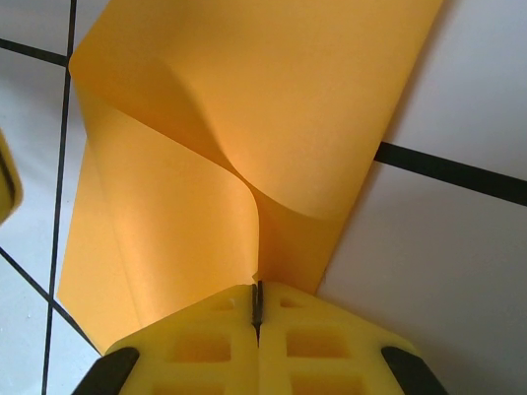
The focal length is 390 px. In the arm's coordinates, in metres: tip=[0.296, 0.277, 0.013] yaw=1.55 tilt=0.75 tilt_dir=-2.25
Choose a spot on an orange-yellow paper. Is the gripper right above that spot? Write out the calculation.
Orange-yellow paper: pixel (242, 67)
Going straight down, the gripper lands at: (267, 301)
Gap right in the picture ≈ -0.003 m
Gap up in the picture ≈ 0.058 m
Picture right, in the arm's axes = (cos(yaw), sin(yaw)) = (cos(1.55), sin(1.55)) = (0.021, 1.000)
Picture up, in the arm's axes = (-sin(yaw), cos(yaw)) = (-1.000, 0.021)
Move = gap right × picture right + gap up × picture up = -0.003 × (0.021, 1.000) + 0.058 × (-1.000, 0.021) = (-0.058, -0.002) m
Goal = tip + move = (0.296, 0.277) + (-0.058, -0.002) = (0.238, 0.275) m
Length of the move = √((-0.058)² + (-0.002)²) = 0.058 m
Lined up (within 0.02 m)? 0.058 ≥ 0.02, so no
